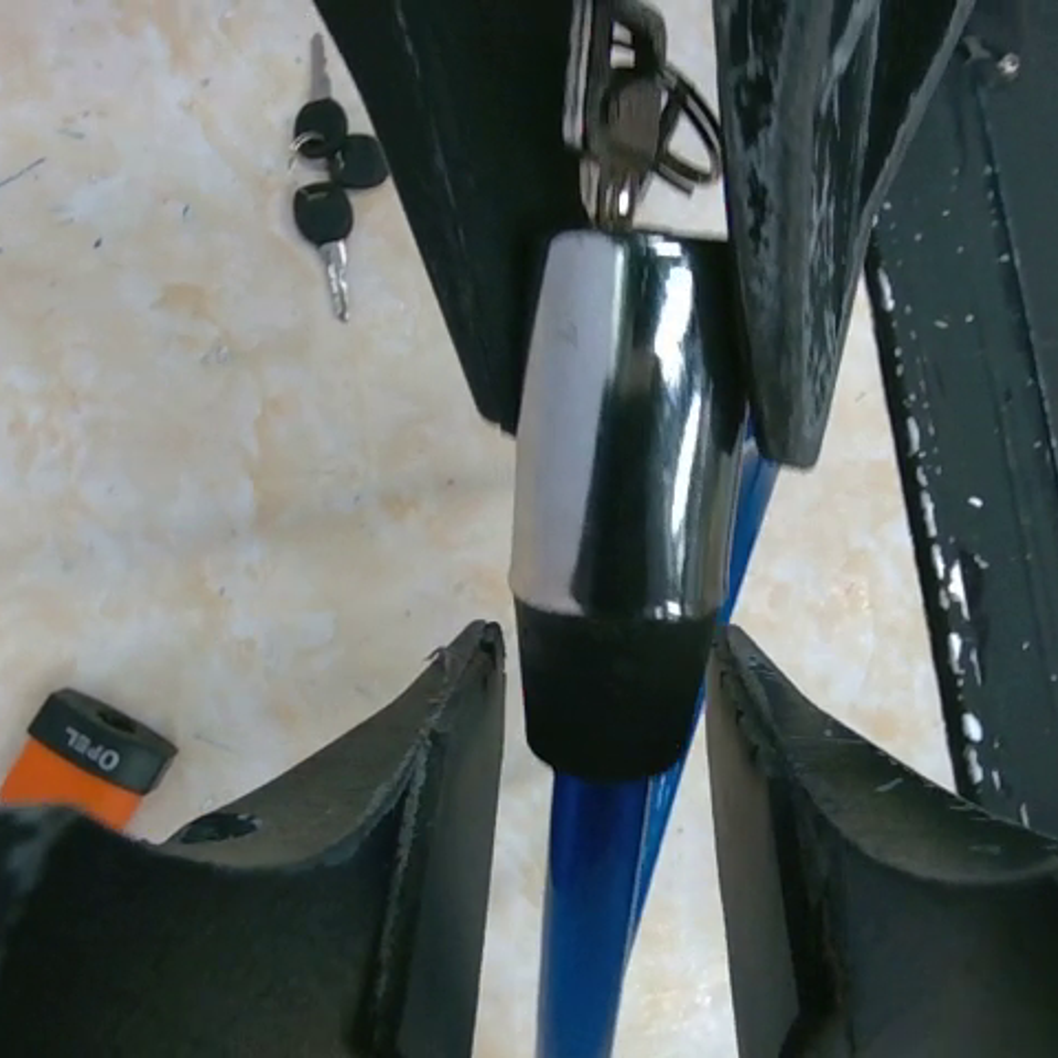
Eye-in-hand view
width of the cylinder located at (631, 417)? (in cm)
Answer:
about 2.3 centimeters
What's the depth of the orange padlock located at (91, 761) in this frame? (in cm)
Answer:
about 32.0 centimeters
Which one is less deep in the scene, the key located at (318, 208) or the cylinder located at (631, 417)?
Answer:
the cylinder
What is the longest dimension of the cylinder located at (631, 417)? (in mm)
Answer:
about 57 millimeters
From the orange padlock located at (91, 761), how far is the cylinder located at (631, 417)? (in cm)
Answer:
about 30.1 centimeters
